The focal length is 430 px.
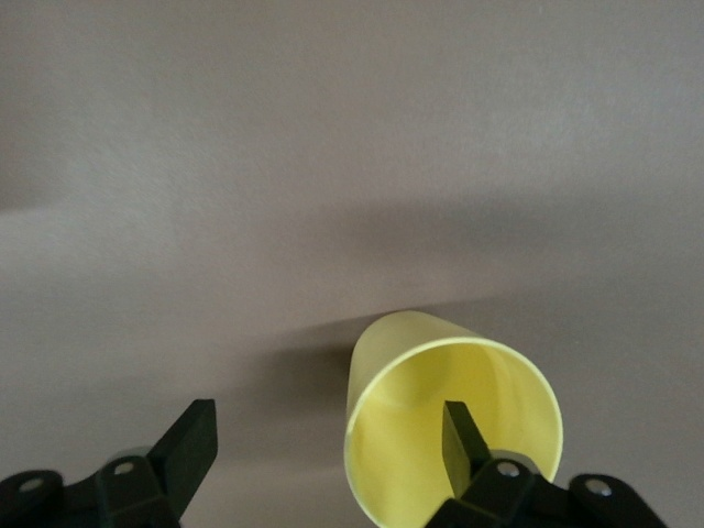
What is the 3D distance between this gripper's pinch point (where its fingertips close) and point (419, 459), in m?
0.04

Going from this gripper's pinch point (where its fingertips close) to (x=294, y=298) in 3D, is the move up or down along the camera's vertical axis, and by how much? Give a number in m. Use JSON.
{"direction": "up", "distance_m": 0.048}

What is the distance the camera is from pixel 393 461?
0.563ft

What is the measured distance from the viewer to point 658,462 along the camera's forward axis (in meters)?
0.23

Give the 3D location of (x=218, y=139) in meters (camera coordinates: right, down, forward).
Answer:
(-0.062, -0.059, 0.192)

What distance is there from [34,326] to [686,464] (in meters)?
0.35

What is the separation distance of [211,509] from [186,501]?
10.4cm

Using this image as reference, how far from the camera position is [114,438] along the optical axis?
0.20m

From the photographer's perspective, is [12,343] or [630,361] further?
[630,361]

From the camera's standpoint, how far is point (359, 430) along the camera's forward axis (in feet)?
0.56

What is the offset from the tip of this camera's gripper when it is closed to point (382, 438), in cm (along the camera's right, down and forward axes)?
(2.2, 1.2, 2.1)

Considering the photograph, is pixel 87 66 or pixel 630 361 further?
pixel 630 361

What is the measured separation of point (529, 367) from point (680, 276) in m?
0.14

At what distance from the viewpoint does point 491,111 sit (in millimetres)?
201

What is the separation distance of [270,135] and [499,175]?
11.1 centimetres

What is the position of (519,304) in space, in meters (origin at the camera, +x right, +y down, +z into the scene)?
(0.083, 0.018, 0.216)

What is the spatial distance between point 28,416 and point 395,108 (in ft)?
0.74

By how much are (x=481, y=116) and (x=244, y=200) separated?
118 mm

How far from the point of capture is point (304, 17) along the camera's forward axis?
18.8cm

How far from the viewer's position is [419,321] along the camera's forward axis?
0.18 m

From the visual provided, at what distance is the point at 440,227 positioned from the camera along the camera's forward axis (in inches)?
8.13

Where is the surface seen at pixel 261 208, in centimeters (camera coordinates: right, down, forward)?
(-4.4, -2.8, 19.8)

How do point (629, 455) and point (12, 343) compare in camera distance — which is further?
point (629, 455)

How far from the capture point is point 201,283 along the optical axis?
0.20 metres

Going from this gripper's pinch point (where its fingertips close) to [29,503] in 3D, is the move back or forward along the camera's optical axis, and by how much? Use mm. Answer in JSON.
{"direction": "back", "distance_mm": 71}
